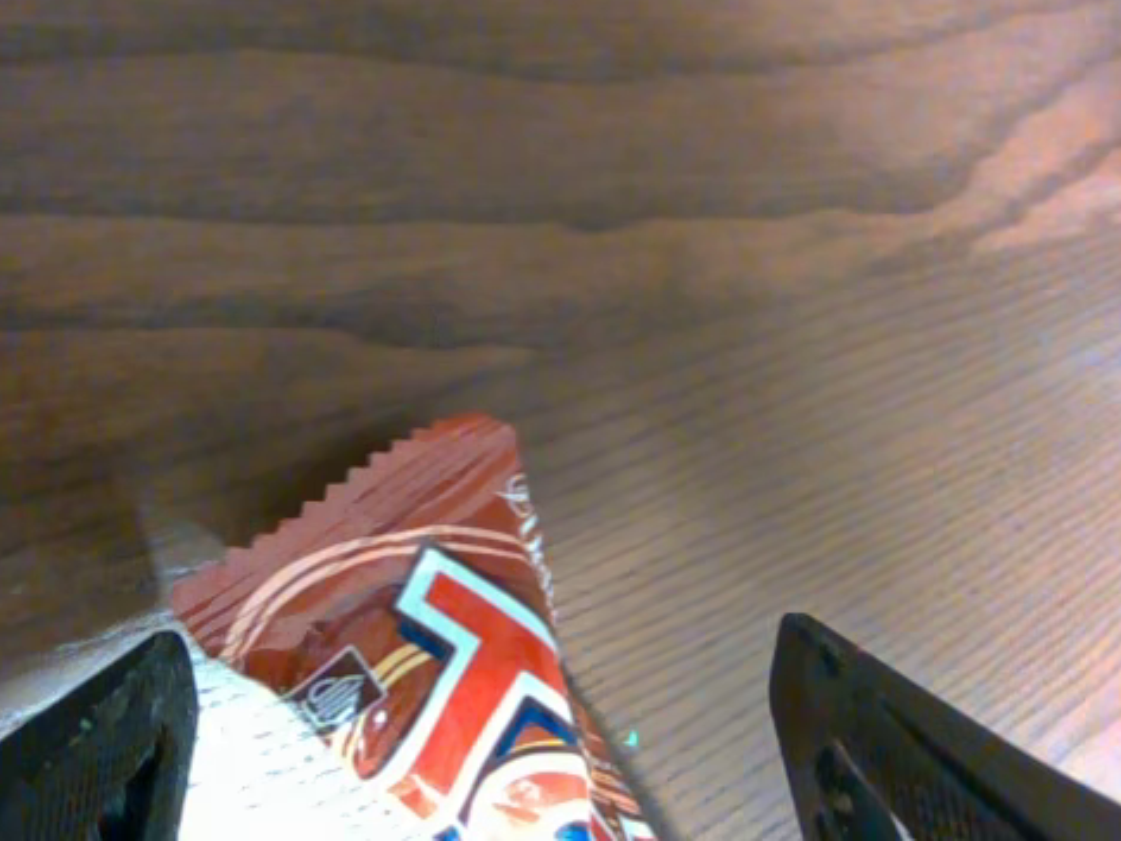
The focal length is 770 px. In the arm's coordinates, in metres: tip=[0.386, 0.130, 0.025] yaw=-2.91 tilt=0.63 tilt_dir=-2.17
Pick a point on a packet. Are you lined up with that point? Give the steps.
Packet: at (378, 606)
Going straight down, the gripper lands at: (459, 686)
Gap right in the image ≈ -0.009 m
Gap up in the image ≈ 0.009 m
Image right, in the arm's axes = (cos(yaw), sin(yaw)) = (cos(-2.91), sin(-2.91)) = (-0.973, -0.230)
Image up, in the arm's axes = (-sin(yaw), cos(yaw)) = (0.230, -0.973)
Move = gap right × image right + gap up × image up = -0.009 × (-0.973, -0.230) + 0.009 × (0.230, -0.973) = (0.011, -0.007) m
Goal = tip + move = (0.386, 0.130) + (0.011, -0.007) = (0.397, 0.123) m
Length of the move = √(0.011² + (-0.007)²) = 0.013 m
Lined up (within 0.02 m)? 0.013 < 0.02, so yes
